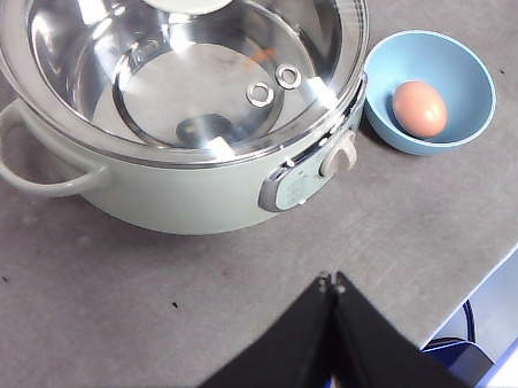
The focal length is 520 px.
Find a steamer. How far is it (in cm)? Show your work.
Location: (185, 195)
Edges: (1, 71), (364, 71)
Span in pixels = 364 - 1 = 363 px
Actual span ≈ 22.4 cm
Depth = focal length · actual span / span in pixels = 520 · 22.4 / 363 = 32.1 cm
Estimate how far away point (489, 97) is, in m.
0.445
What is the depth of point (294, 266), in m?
0.427
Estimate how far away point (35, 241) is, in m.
0.407
